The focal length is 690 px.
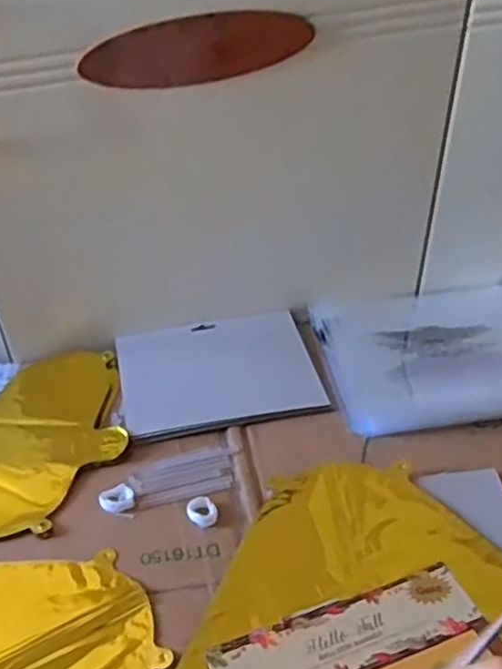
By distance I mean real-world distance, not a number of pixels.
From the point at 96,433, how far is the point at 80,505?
0.079m

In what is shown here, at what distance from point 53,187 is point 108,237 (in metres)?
0.070

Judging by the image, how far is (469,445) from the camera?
0.640 meters

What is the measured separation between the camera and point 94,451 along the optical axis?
0.623 m

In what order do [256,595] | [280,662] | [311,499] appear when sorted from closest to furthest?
1. [280,662]
2. [256,595]
3. [311,499]

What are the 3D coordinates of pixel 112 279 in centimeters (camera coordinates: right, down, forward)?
(-14.5, -5.2, 73.1)

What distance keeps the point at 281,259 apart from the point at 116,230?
0.555ft

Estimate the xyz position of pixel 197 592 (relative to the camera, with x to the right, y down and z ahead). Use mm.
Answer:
(-41, 198, 503)

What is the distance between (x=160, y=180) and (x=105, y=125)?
6.9 cm

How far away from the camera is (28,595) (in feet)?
1.638

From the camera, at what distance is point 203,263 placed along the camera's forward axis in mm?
736

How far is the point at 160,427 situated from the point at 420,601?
11.29 inches

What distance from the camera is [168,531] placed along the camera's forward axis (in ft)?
1.823

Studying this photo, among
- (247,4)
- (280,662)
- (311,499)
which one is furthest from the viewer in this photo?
(247,4)

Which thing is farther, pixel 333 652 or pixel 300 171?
pixel 300 171

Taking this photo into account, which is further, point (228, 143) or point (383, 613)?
point (228, 143)

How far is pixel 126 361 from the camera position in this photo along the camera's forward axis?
2.431 feet

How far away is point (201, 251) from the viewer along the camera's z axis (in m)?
0.728

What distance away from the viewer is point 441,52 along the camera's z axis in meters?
0.686

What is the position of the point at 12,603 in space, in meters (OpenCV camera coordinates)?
(-0.185, 0.207, 0.494)

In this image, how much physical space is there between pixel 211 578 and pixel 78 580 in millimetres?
106

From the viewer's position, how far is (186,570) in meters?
0.520
